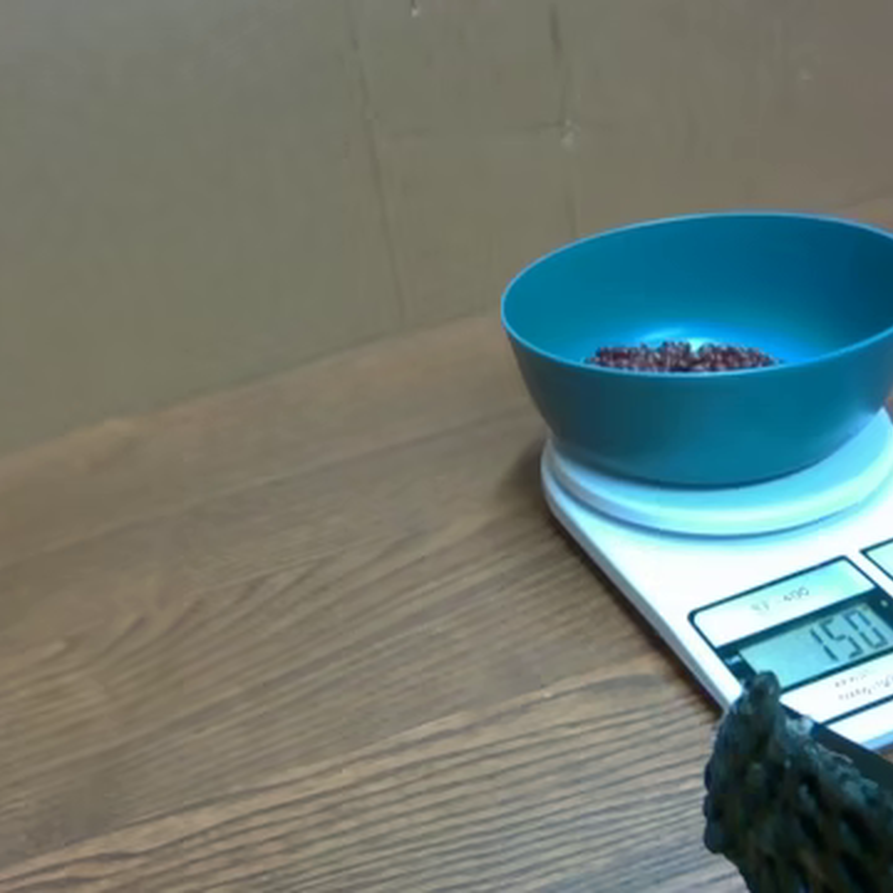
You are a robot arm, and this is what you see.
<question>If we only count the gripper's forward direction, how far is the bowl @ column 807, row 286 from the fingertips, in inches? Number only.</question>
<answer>11.8</answer>
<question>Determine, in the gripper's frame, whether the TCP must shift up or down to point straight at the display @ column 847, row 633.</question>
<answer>down</answer>
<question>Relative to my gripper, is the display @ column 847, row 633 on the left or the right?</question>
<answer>right</answer>
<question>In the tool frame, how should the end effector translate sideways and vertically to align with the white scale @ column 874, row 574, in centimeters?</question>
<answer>19.1 to the right; 9.5 down</answer>
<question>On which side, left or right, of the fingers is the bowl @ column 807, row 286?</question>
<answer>right</answer>
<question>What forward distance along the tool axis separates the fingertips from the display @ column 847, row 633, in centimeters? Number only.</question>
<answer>14.7</answer>
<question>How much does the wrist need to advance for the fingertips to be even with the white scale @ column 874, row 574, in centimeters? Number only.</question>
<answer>16.8</answer>
